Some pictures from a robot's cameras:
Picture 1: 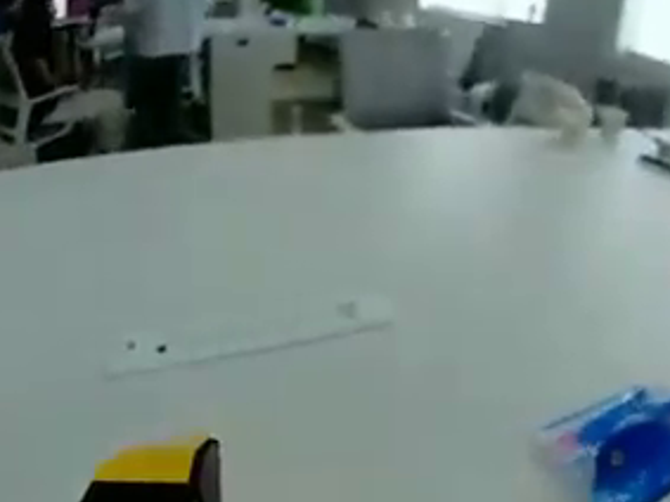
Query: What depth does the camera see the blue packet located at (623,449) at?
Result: 33.1 centimeters
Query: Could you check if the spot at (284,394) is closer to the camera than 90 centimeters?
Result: yes
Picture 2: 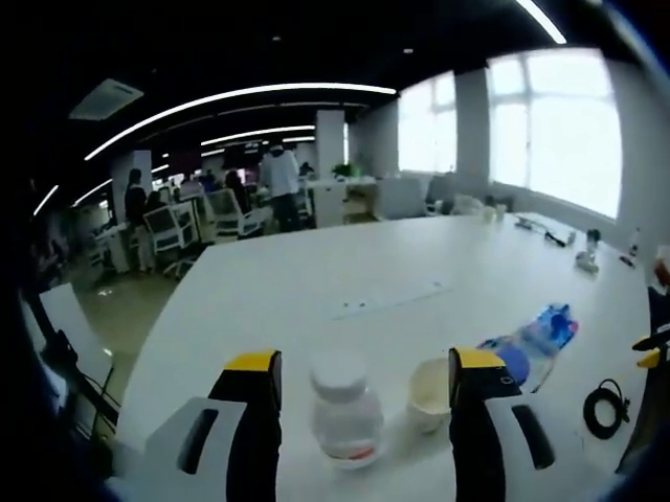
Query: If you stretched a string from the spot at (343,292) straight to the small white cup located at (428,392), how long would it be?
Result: 31.3 centimeters
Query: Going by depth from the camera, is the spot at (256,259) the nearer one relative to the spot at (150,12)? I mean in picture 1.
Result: yes
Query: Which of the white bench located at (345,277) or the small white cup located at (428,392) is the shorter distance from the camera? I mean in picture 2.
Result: the small white cup
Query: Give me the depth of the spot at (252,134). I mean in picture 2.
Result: 460.8 centimeters
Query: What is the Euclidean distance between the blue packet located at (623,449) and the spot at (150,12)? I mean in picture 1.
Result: 265.3 centimeters
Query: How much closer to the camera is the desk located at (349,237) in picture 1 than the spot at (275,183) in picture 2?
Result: 176.1 centimeters
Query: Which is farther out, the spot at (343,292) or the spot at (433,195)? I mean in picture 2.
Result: the spot at (433,195)
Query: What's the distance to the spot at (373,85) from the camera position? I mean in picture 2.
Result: 351.9 centimeters
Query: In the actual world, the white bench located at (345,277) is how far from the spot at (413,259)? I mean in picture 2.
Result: 22.4 centimeters
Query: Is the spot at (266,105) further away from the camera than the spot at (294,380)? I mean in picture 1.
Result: yes
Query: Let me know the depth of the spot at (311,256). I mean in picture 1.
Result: 62.3 centimeters
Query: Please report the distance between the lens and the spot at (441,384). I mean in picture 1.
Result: 43.5 centimeters
